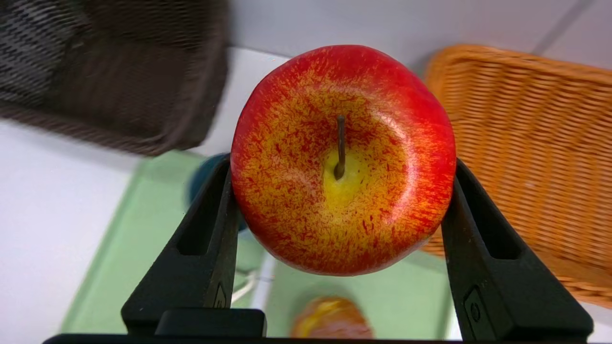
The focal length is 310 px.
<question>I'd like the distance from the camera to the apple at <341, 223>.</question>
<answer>9.0 centimeters</answer>
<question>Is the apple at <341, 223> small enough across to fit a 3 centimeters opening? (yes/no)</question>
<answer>No</answer>
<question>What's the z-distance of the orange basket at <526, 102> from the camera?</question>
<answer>31.2 centimeters</answer>
